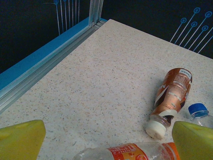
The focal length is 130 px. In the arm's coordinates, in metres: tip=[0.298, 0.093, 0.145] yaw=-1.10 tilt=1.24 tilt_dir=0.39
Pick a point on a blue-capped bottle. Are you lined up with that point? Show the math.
Blue-capped bottle: pixel (198, 110)
Where the gripper would land if lowered vertically: (93, 155)
Offset right in the picture ≈ 0.198 m
Offset up in the picture ≈ 0.090 m
Picture right, in the arm's axes = (cos(yaw), sin(yaw)) = (cos(-1.10), sin(-1.10)) = (0.454, -0.891)
Picture up, in the arm's axes = (-sin(yaw), cos(yaw)) = (0.891, 0.454)
Move = offset right * picture right + offset up * picture up = 0.198 * (0.454, -0.891) + 0.090 * (0.891, 0.454) = (0.170, -0.136) m
Target = tip + move = (0.298, 0.093) + (0.170, -0.136) = (0.468, -0.043) m
Distance to move = sqrt(0.170^2 + (-0.136)^2) = 0.218 m
Lined up (within 0.02 m)? 0.218 >= 0.02, so no
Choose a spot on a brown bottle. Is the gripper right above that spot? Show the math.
Brown bottle: pixel (173, 95)
Where the gripper would land if lowered vertically: (93, 155)
Offset right in the picture ≈ 0.144 m
Offset up in the picture ≈ 0.111 m
Picture right, in the arm's axes = (cos(yaw), sin(yaw)) = (cos(-1.10), sin(-1.10)) = (0.454, -0.891)
Picture up, in the arm's axes = (-sin(yaw), cos(yaw)) = (0.891, 0.454)
Move = offset right * picture right + offset up * picture up = 0.144 * (0.454, -0.891) + 0.111 * (0.891, 0.454) = (0.164, -0.078) m
Target = tip + move = (0.298, 0.093) + (0.164, -0.078) = (0.462, 0.015) m
Distance to move = sqrt(0.164^2 + (-0.078)^2) = 0.182 m
Lined up (within 0.02 m)? 0.182 >= 0.02, so no
